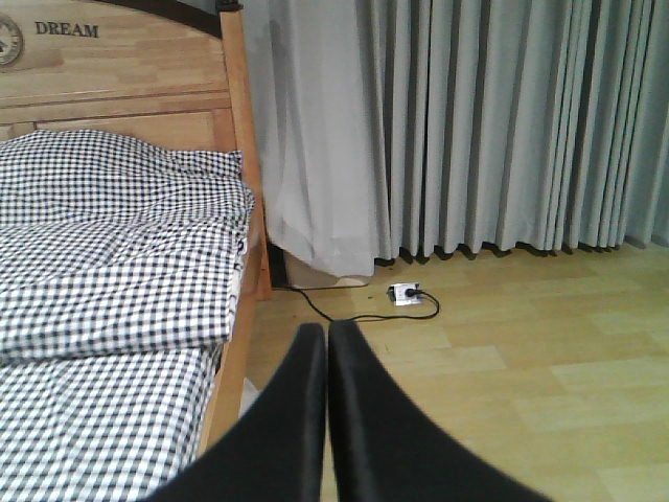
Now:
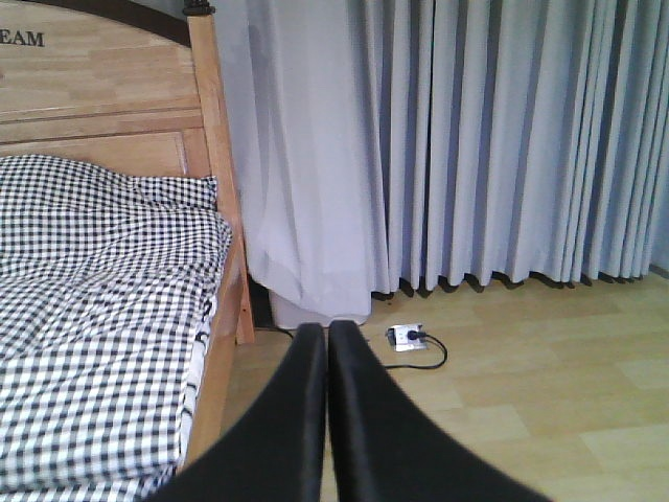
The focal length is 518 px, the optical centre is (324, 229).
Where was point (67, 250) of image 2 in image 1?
[120, 206]
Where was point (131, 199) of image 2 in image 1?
[170, 168]
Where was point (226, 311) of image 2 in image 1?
[252, 257]
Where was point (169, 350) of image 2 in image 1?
[217, 267]
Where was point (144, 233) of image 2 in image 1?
[183, 194]
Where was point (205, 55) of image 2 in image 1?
[233, 46]
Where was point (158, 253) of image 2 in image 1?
[196, 209]
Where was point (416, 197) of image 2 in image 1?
[415, 173]
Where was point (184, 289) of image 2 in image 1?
[223, 229]
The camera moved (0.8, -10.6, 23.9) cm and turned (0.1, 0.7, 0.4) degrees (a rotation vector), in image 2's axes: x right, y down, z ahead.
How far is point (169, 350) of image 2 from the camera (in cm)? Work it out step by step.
Same point in image 1: (217, 267)
Lens distortion: small
With the camera's turn undone = (217, 267) rotated by (-0.1, -0.7, -0.4) degrees = (211, 269)
Shift in y = 269 - 350 = -81 px
Pixels from centre = 269 - 229 = 40 px
Depth = (focal length · move down - pixels from centre · move ahead) / shift = (518 · (-10.6) - 40 · 23.9) / (-81) = (-5490.8 - 956) / (-81) = -6446.8 / (-81) = 79.6 cm
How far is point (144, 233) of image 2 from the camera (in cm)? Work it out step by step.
Same point in image 1: (183, 194)
Lens distortion: small
With the camera's turn undone = (183, 194) rotated by (-0.1, -0.7, -0.4) degrees = (176, 196)
Shift in y = 196 - 233 = -37 px
Pixels from centre = 196 - 229 = -33 px
Depth = (focal length · move down - pixels from centre · move ahead) / shift = (518 · (-10.6) - (-33) · 23.9) / (-37) = (-5490.8 - (-788.7)) / (-37) = -4702.1 / (-37) = 127.1 cm
